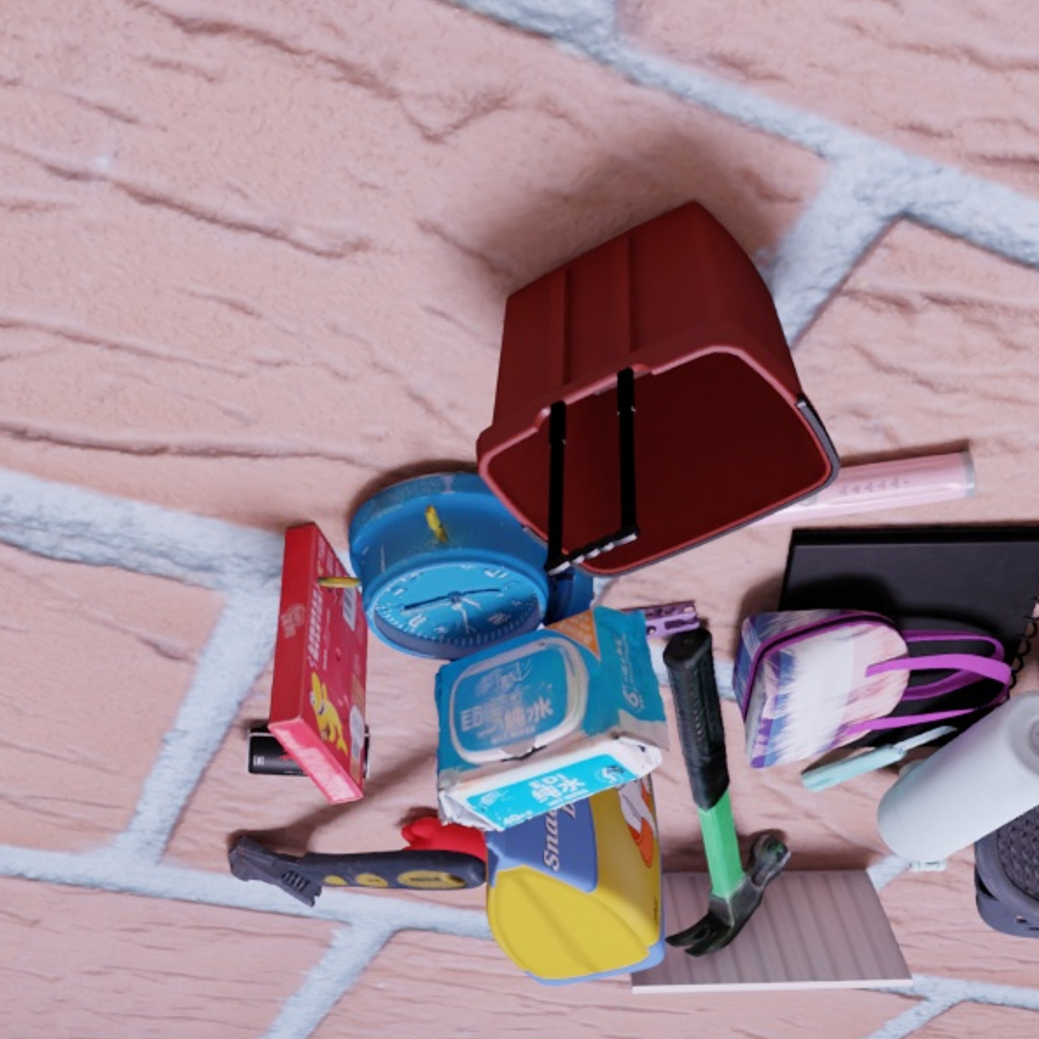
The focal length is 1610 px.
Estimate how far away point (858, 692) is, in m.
0.974
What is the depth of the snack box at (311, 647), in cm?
90.3
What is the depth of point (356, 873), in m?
1.123
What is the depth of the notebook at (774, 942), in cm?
124.0
